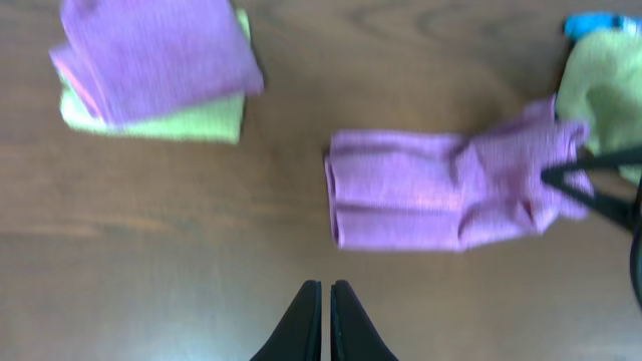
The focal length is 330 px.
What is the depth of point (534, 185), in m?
0.284
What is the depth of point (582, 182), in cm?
25.9
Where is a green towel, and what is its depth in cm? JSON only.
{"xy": [600, 86], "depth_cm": 43.1}
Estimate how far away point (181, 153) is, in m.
0.319
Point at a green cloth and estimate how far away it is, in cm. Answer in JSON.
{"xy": [208, 121], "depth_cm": 31.0}
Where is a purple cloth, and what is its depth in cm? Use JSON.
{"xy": [444, 192], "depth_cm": 33.1}
